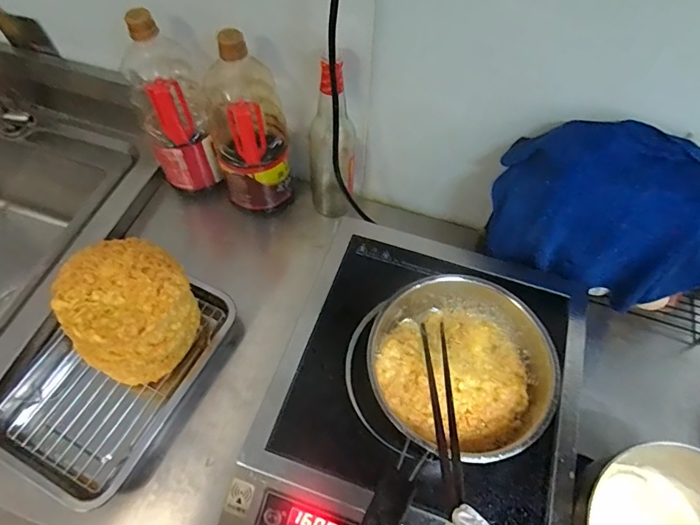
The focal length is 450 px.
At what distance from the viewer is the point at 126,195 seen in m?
0.781

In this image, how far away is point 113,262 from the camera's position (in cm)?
55.9

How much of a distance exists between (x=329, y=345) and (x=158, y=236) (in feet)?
1.571

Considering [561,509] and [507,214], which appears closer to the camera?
[561,509]

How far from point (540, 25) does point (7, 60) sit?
36.22 inches

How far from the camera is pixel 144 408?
605mm

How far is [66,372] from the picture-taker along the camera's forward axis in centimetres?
62.2

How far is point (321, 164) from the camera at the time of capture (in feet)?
2.398

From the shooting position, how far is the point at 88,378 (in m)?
0.621

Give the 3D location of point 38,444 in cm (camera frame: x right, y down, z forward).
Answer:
(-39.6, 23.1, 57.7)

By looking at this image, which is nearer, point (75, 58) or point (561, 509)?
point (561, 509)

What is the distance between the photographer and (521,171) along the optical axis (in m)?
0.574

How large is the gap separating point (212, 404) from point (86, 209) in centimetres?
39.8

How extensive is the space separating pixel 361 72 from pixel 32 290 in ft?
1.872

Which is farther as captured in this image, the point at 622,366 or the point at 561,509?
the point at 622,366

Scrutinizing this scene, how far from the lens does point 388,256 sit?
0.624m

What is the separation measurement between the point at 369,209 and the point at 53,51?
0.627m

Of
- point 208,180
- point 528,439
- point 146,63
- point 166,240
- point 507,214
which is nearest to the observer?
point 528,439

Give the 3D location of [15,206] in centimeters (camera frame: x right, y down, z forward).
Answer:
(-81.6, -13.6, 110.6)

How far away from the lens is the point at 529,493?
0.472 meters

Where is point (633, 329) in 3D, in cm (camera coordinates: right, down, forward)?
(45.7, 10.8, 72.7)

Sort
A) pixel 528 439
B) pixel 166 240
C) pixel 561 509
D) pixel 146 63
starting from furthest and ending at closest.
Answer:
pixel 166 240 > pixel 146 63 > pixel 561 509 > pixel 528 439

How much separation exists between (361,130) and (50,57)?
23.54 inches
